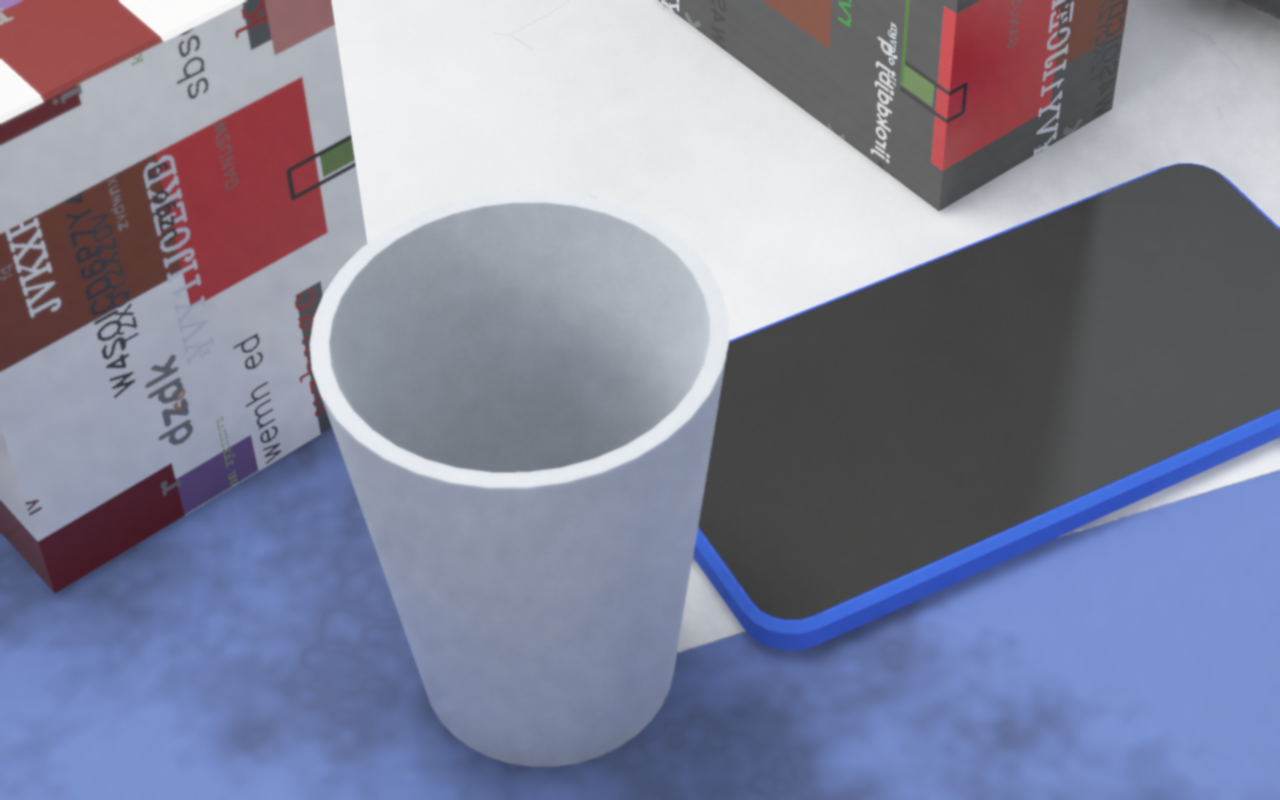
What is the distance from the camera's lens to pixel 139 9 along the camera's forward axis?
41.2 centimetres

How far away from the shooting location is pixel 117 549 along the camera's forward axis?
0.472 meters

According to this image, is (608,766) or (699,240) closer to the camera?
(608,766)

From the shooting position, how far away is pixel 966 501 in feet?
1.532

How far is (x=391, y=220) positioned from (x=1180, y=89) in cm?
18.7

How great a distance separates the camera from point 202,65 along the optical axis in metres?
0.415

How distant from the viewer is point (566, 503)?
1.216 feet

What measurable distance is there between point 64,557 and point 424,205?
0.411 ft

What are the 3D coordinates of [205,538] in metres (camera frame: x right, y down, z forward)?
(-0.086, 0.027, 0.477)

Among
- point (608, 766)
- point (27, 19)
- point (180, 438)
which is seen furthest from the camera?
point (180, 438)

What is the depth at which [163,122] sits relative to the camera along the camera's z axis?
0.417m

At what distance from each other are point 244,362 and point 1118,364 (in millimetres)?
176

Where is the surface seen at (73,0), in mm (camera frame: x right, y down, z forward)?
(-97, -69, 414)

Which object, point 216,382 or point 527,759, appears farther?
point 216,382

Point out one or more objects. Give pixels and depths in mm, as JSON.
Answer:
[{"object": "cup", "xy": [525, 387], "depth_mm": 436}]

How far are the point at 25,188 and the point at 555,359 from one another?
3.80 inches

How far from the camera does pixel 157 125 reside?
416 millimetres

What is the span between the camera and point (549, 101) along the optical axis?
1.857 ft
